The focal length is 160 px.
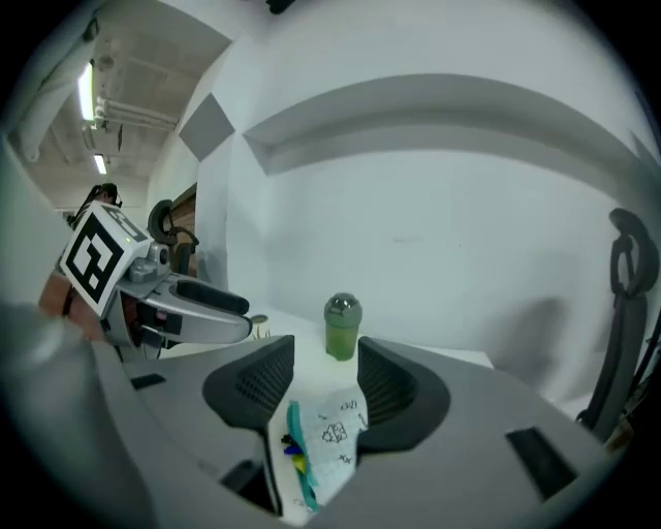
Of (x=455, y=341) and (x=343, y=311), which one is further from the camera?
(x=455, y=341)

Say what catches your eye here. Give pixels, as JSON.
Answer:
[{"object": "pouch", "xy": [334, 433]}]

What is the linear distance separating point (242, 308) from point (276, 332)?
311 mm

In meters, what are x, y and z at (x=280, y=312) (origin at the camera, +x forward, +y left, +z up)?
(0.568, 0.193, -0.196)

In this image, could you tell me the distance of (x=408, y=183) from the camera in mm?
418

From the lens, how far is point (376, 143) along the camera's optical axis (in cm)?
43.9

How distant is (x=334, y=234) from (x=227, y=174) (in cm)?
49.2

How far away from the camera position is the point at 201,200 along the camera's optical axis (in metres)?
0.643

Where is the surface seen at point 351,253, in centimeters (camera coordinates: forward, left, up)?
(52.0, -7.0, 2.6)

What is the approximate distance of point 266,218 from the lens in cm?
67.6

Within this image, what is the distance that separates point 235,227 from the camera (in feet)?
1.840

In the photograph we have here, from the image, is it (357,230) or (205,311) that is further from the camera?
(357,230)

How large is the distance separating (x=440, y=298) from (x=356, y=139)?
0.591 metres

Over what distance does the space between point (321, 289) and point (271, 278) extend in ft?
0.886

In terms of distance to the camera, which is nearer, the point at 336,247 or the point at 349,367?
the point at 349,367

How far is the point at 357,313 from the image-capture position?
31.8 centimetres

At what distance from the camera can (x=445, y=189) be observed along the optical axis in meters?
0.373

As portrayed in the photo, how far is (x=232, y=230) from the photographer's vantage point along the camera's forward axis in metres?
0.551
